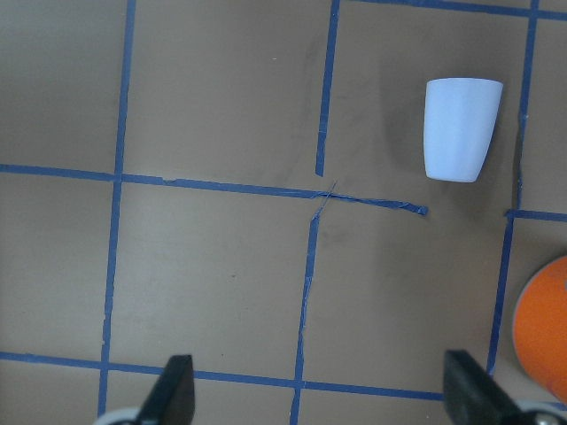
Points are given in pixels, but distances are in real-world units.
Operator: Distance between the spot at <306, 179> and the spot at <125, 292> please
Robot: 26.5 centimetres
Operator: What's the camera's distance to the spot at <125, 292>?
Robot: 51.2 centimetres
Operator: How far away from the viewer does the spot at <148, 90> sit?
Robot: 49.4 centimetres
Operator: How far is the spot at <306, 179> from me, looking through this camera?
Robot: 50.0 centimetres
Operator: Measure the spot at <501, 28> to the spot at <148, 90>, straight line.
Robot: 42.8 centimetres
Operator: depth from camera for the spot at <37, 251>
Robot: 50.9 centimetres
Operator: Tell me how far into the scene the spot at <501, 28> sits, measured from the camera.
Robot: 48.6 centimetres
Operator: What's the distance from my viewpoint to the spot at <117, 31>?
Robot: 48.9 centimetres
